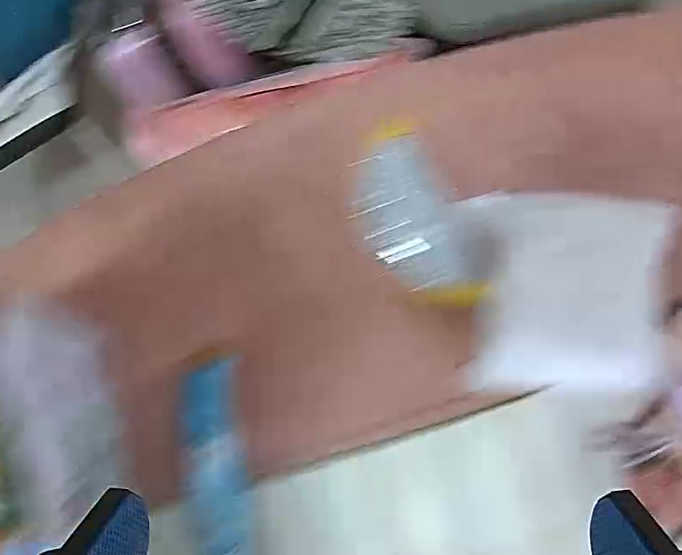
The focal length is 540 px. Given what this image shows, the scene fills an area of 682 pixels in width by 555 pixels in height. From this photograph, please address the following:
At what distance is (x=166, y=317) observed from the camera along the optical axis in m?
0.36

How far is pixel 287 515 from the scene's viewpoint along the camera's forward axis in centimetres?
30.2

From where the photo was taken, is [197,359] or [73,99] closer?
[197,359]

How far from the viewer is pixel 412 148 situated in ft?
1.10

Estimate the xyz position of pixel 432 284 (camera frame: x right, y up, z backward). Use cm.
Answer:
(5.2, -0.4, -30.4)

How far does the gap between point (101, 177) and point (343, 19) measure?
2.732 feet

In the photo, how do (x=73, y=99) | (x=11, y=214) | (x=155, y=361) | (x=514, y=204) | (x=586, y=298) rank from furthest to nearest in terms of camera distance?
1. (x=11, y=214)
2. (x=73, y=99)
3. (x=155, y=361)
4. (x=514, y=204)
5. (x=586, y=298)

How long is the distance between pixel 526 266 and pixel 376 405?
12.0 cm

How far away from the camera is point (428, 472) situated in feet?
0.97

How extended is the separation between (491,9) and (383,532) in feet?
2.52

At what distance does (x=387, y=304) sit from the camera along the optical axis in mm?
330

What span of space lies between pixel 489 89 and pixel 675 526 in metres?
0.32

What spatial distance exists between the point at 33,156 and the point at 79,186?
275mm

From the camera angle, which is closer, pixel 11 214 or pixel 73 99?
pixel 73 99

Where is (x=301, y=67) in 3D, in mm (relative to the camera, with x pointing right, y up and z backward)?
(-70, 365, -879)

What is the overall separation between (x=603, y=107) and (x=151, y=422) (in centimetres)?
38.9

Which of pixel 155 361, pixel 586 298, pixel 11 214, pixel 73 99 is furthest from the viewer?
pixel 11 214

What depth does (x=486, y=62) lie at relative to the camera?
0.37 metres

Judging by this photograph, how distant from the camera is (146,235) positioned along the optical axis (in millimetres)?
379

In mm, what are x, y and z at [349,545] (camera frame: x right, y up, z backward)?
(4, -158, -291)

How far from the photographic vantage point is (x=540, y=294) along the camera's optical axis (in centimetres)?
27.2

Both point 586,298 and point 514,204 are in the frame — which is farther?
point 514,204

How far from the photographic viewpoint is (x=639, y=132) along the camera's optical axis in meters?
0.34
